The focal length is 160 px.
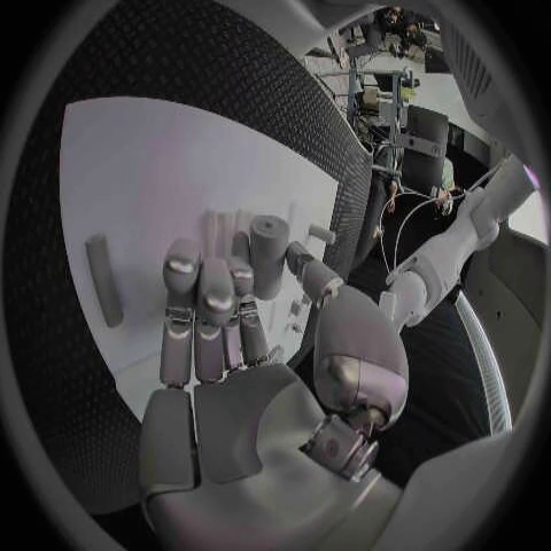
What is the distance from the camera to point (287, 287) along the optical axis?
10.22 inches

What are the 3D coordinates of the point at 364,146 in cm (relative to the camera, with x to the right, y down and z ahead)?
(31.8, -35.2, 40.6)

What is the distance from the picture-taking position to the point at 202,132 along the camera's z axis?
0.092 meters

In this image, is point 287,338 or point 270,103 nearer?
point 270,103

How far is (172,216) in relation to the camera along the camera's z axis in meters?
0.100

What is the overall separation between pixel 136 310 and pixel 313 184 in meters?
0.257

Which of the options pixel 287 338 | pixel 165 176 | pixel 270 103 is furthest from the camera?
pixel 287 338

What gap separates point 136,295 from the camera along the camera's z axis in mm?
93

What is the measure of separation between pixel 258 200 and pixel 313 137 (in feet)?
0.429

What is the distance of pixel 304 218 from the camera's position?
0.232 metres

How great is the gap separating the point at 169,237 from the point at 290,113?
17.1cm

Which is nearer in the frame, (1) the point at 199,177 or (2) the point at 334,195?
(1) the point at 199,177

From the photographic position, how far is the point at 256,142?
12.9 cm

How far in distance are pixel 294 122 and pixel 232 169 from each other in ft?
0.342

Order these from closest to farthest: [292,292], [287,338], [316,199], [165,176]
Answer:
[165,176], [316,199], [292,292], [287,338]

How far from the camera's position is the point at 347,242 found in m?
0.492

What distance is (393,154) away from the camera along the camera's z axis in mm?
795

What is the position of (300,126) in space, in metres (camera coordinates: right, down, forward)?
(0.037, -0.154, 0.165)

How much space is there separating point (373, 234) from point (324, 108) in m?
1.469

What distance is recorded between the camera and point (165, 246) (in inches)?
4.07

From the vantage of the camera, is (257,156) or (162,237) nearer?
(162,237)

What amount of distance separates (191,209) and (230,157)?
0.160 ft

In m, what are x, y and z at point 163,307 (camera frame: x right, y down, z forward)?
(-0.094, 0.023, 0.116)
